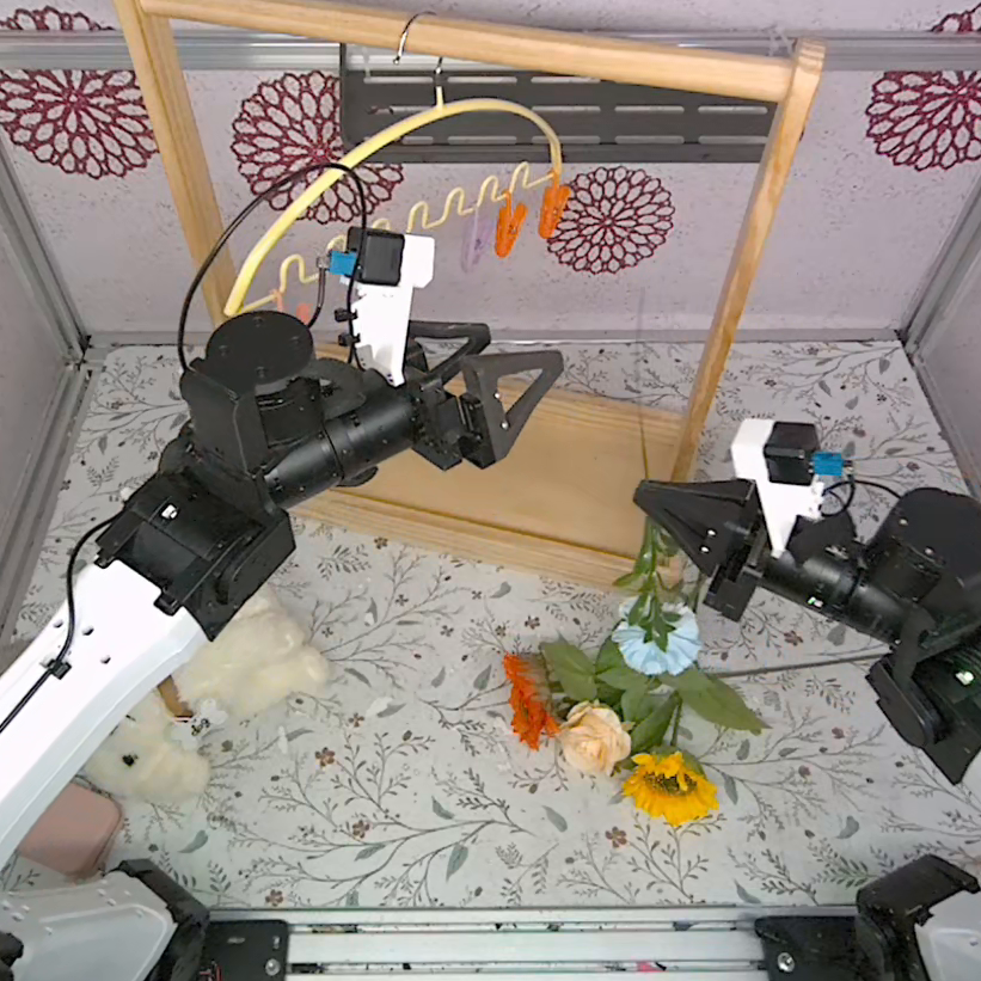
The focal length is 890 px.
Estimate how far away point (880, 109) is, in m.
1.03
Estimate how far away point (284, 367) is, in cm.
46.3
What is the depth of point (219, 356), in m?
0.47
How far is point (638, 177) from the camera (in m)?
1.10
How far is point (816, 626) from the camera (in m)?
0.97
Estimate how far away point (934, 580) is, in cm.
52.7
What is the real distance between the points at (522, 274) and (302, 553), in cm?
48.3
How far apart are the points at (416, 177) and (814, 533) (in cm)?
68.9
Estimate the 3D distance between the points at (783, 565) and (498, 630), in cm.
42.3
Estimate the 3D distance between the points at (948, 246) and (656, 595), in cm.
73.9
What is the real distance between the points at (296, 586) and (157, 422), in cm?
31.8
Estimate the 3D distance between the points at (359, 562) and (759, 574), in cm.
54.0
